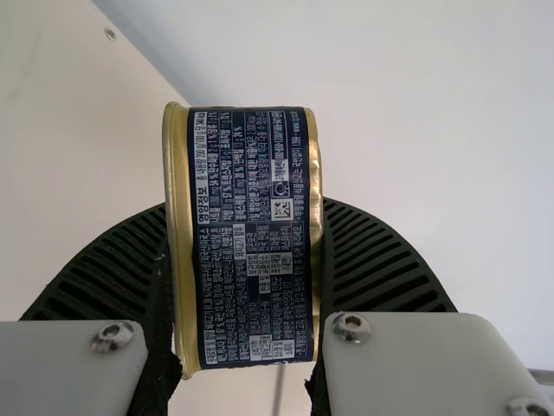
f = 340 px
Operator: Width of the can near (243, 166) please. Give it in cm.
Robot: 4.7 cm.
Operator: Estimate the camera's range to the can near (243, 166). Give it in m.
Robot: 0.103 m.
